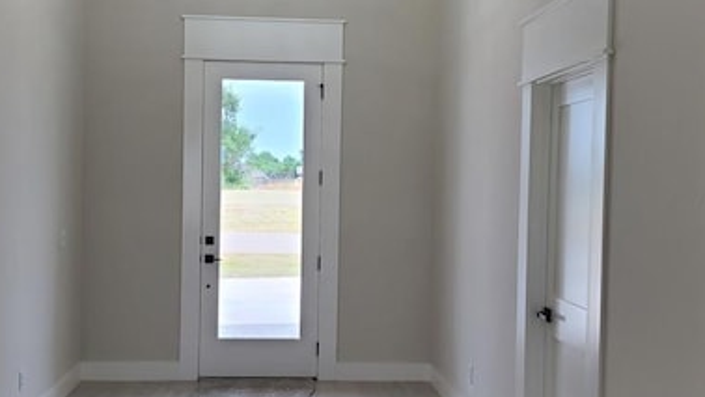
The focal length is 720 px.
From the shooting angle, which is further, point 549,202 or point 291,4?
point 291,4

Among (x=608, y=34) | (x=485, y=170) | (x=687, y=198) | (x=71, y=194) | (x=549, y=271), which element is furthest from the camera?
(x=71, y=194)

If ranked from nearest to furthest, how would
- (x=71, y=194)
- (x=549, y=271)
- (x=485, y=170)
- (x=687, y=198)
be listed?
(x=687, y=198), (x=549, y=271), (x=485, y=170), (x=71, y=194)

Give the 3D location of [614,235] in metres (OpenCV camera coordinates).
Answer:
(0.92, 0.13, 2.58)

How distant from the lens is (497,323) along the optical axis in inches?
159

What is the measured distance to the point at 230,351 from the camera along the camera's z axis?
5594 mm

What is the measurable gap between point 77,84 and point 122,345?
2.03 meters

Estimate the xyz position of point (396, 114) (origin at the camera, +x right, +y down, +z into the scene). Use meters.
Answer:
(0.34, -0.66, 5.71)

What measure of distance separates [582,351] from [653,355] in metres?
0.84

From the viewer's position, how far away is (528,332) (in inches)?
140

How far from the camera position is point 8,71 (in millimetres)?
3821

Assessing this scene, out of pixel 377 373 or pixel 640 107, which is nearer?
pixel 640 107

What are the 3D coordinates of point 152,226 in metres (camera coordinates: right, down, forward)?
(-1.57, 0.22, 5.49)

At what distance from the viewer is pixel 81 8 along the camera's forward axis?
5307 millimetres

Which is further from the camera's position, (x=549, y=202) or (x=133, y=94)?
(x=133, y=94)

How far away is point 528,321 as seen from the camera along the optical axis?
11.7 feet

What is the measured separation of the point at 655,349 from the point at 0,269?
316 cm

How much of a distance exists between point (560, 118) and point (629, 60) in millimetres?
963

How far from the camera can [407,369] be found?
5.73m

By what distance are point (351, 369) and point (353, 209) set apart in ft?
4.18

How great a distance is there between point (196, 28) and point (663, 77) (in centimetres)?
397

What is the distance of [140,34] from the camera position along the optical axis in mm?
5464

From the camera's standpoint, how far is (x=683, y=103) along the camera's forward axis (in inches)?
86.4
